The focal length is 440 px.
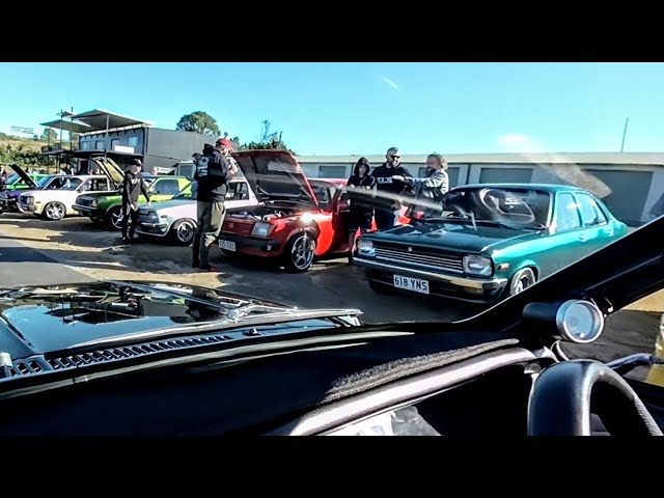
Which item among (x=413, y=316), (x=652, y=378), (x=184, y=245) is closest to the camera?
(x=652, y=378)

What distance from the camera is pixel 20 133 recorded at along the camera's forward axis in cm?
411

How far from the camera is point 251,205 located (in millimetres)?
7754

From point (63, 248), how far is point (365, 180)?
5.71 m

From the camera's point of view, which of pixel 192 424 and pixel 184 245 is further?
pixel 184 245

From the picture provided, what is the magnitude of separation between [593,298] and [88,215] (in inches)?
459

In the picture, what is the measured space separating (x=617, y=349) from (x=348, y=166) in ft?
16.2

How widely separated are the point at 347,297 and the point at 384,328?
3.87 metres

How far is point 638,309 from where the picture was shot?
7.77 ft

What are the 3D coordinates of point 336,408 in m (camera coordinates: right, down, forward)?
(0.01, 0.30, 0.81)

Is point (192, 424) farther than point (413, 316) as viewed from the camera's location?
No

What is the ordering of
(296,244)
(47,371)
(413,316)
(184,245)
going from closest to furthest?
(47,371), (413,316), (296,244), (184,245)

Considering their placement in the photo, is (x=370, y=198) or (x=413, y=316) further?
(x=370, y=198)

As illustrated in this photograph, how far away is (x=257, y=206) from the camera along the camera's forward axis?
295 inches

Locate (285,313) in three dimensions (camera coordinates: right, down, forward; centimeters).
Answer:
(-19, 27, 184)

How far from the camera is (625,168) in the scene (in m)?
5.82

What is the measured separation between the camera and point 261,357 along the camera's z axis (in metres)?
1.10

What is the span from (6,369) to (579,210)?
5.11 m

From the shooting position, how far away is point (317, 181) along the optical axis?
6.95 metres

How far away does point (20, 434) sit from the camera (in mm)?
748

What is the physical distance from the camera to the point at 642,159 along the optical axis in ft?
17.9

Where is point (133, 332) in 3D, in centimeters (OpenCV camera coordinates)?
(-66, 28, 144)

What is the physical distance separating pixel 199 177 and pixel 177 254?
206 cm
